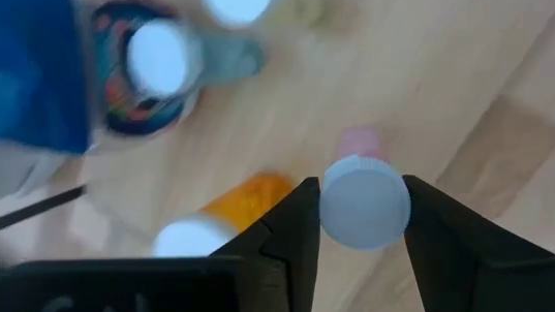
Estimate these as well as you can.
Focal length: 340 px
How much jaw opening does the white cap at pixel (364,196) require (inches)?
1.0 inches
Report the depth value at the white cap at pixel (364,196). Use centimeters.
9.4 centimeters
